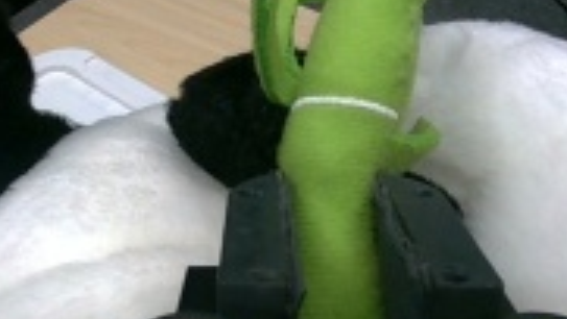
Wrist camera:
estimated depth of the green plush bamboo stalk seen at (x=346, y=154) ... 4 inches
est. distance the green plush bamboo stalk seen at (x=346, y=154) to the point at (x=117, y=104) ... 16 inches
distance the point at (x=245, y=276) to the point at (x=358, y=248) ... 1 inch
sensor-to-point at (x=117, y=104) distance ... 19 inches
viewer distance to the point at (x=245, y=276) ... 3 inches
